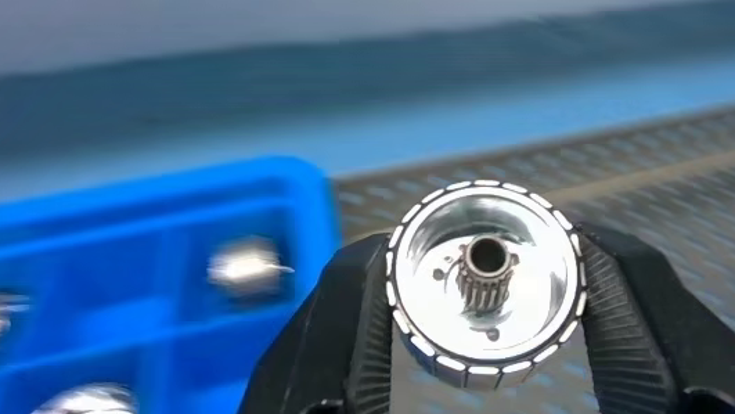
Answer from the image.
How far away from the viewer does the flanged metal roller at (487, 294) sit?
93 millimetres
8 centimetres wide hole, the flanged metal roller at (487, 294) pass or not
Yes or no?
yes
